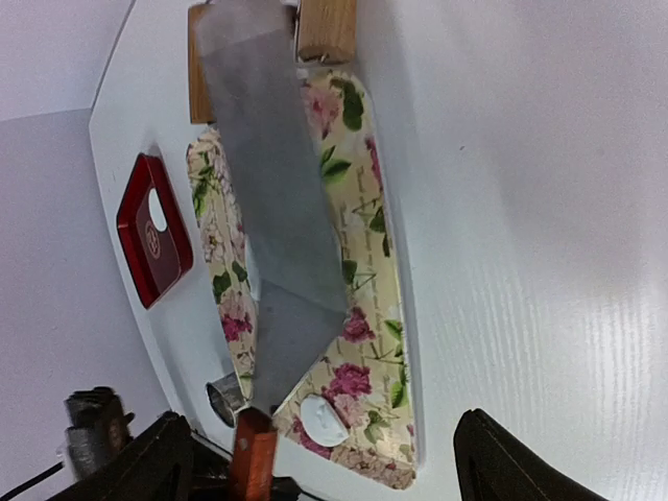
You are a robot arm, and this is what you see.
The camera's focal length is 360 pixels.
Q1. Camera distance of the surface at (106, 460)?
A1. 13.5 cm

Q2. Which one is closer up, the surface at (596, 235) or the surface at (23, 219)?
A2. the surface at (596, 235)

Q3. How far back from the lens is the surface at (48, 154)?
A3. 62.1 cm

Q4. What is the depth value of the surface at (295, 285)?
A4. 15.8 cm

Q5. At what distance from the camera does the surface at (476, 288) appear?
A5. 17.2 cm

Q6. Estimate the distance from the camera to the surface at (14, 242).
A6. 54.8 cm

Q7. How far is it from the surface at (295, 285) over to the surface at (596, 235)?
A7. 13.5 cm

